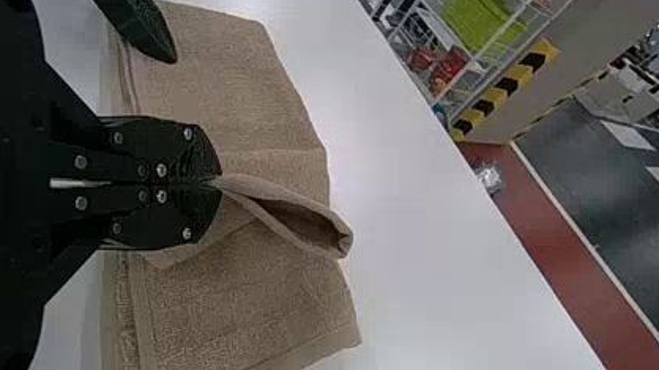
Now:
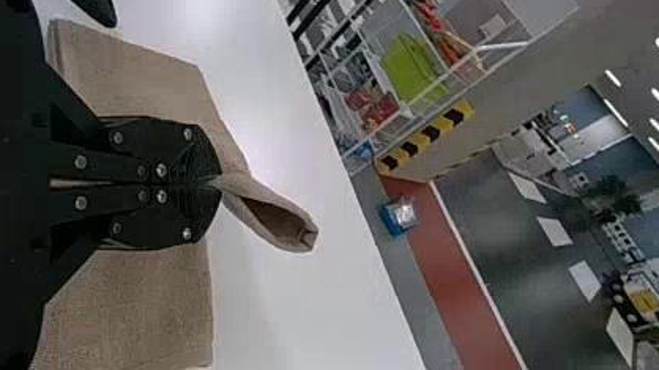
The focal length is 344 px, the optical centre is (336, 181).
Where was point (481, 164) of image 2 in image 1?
[566, 115]
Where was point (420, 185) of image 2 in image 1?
[499, 146]
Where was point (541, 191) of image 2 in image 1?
[645, 136]
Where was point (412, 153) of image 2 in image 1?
[487, 112]
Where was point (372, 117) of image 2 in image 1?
[440, 76]
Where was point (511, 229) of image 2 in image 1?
[615, 182]
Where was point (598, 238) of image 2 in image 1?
out of view
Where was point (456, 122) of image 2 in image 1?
[536, 67]
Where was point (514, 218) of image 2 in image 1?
[617, 170]
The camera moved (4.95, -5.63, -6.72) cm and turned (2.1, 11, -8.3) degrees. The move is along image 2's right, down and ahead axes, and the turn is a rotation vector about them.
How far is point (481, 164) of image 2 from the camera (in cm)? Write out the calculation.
Same point in image 1: (566, 115)
Lens distortion: small
With the camera's turn undone = (566, 115) rotated by (-2.1, -11, 8.3) degrees = (485, 160)
Parallax in x = 485 - 481 = 4 px, too small to triangulate
Estimated depth ~ 534.7 cm
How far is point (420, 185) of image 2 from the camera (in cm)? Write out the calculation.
Same point in image 1: (499, 146)
Lens distortion: small
With the camera's turn undone = (499, 146) rotated by (-2.1, -11, 8.3) degrees = (426, 178)
Parallax in y = 178 - 185 = -7 px, too small to triangulate
Estimated depth ~ 324.8 cm
